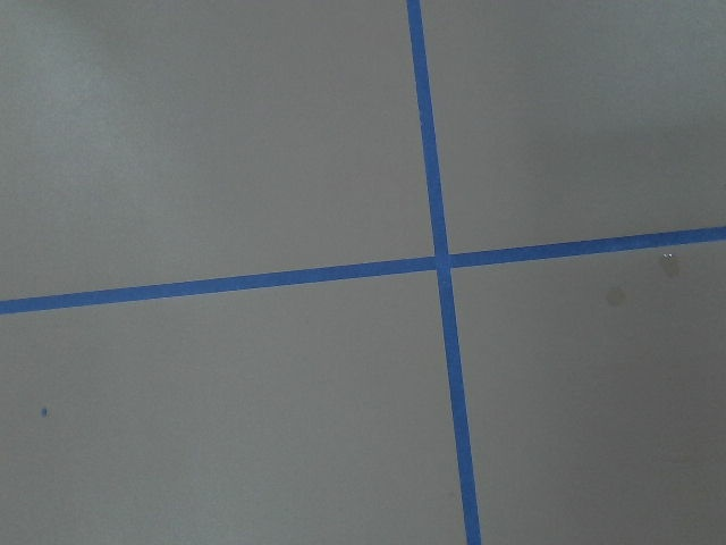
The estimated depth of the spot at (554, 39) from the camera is 38.8 cm.
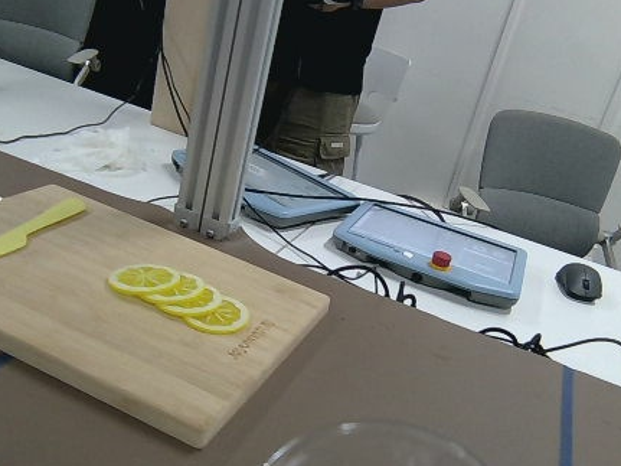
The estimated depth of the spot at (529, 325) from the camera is 95.6 cm.
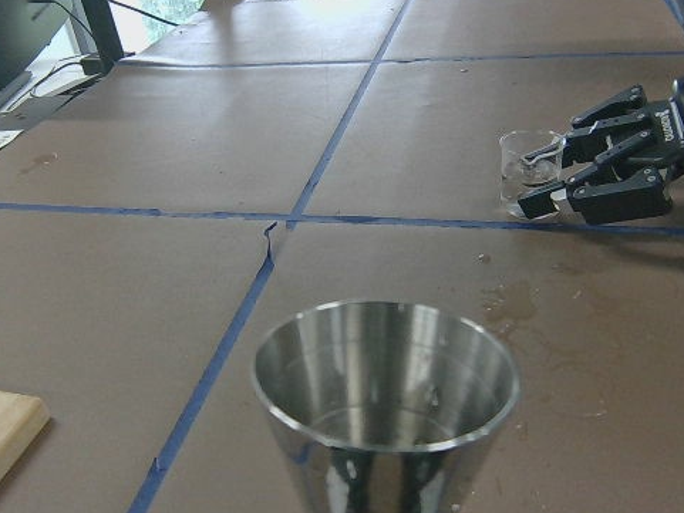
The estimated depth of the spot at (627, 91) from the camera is 52.0 cm.
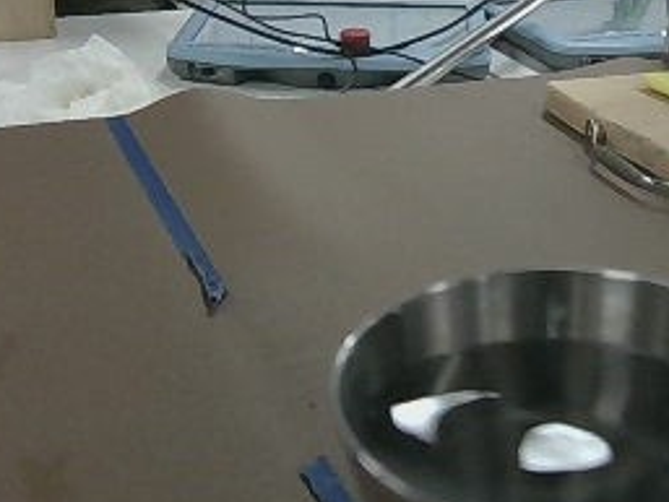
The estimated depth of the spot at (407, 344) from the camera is 13.2 cm.
